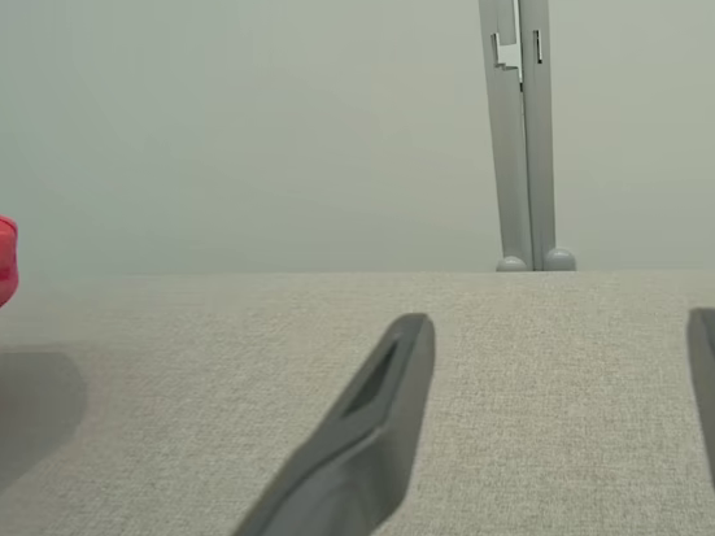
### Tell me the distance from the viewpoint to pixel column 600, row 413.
roughly 0.286 meters

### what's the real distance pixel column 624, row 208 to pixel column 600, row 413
roughly 0.466 meters

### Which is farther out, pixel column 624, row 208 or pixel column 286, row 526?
pixel column 624, row 208

